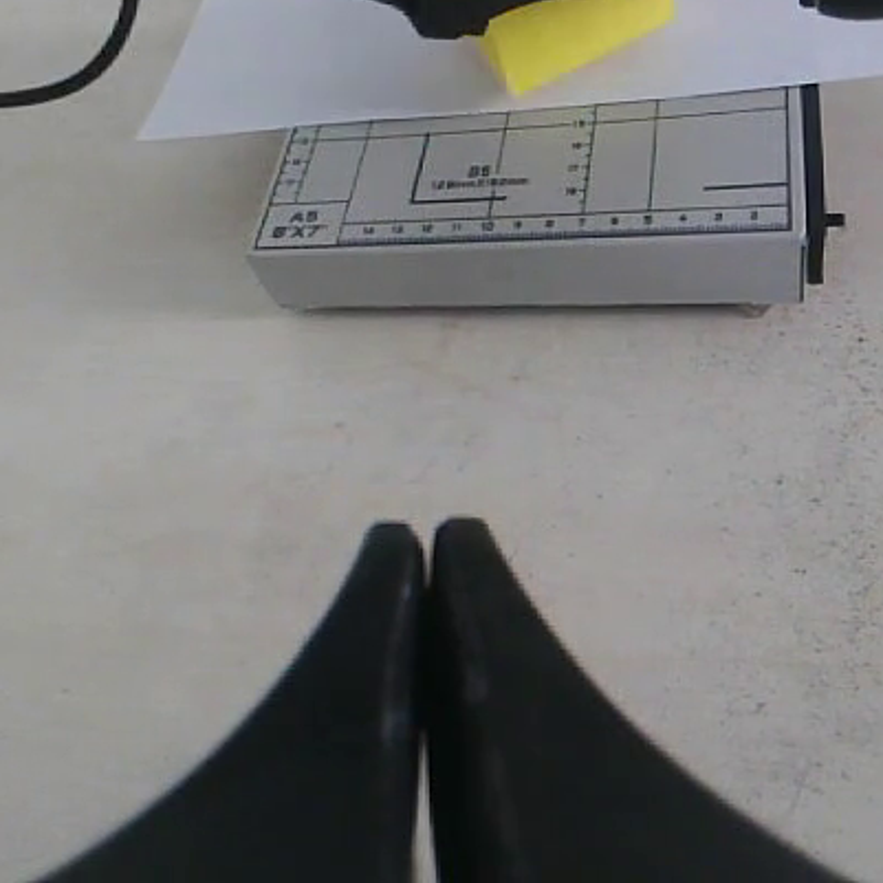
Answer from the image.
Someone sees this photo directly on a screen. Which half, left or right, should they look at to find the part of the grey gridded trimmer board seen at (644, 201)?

right

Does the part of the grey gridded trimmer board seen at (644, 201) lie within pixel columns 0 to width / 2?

no

